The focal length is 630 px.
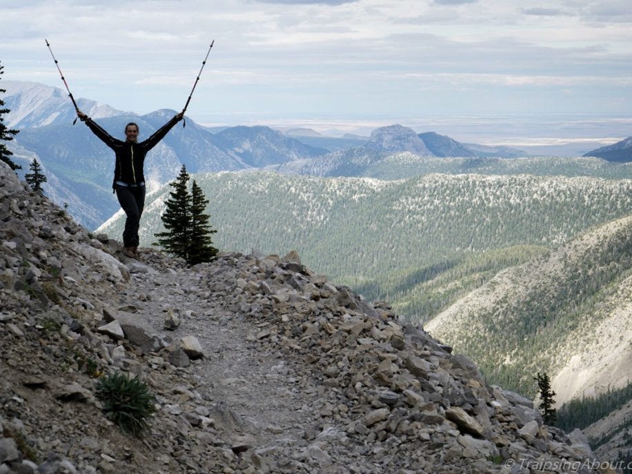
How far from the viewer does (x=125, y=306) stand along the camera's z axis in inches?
643

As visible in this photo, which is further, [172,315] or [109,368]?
[172,315]

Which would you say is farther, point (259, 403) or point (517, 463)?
point (259, 403)

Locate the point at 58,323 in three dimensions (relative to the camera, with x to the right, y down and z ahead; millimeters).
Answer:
(-4678, 1579, 11409)

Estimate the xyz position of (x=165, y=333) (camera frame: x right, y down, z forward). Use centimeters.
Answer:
(-382, 245, 1596)

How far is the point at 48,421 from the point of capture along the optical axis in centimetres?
896

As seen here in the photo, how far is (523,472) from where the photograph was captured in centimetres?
1069

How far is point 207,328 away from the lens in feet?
56.5

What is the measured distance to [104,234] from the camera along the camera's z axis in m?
22.7

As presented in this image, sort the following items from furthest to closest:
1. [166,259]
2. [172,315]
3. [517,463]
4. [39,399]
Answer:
[166,259]
[172,315]
[517,463]
[39,399]

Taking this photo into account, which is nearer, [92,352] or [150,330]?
[92,352]

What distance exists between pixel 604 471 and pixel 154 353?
9.77 meters

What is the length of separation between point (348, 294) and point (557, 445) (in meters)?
7.16

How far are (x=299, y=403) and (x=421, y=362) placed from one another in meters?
3.17

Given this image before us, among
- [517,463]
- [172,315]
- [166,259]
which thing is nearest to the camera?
[517,463]

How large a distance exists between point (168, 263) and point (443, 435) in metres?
14.6

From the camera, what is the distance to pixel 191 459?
1034 centimetres

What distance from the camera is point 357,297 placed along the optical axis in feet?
63.7

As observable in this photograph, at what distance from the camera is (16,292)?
11.5 metres

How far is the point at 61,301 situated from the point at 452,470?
8.59 meters

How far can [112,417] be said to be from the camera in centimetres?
990

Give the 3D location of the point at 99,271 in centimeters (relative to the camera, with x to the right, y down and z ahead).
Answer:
(-642, 102, 1865)

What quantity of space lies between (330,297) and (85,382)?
9.34m
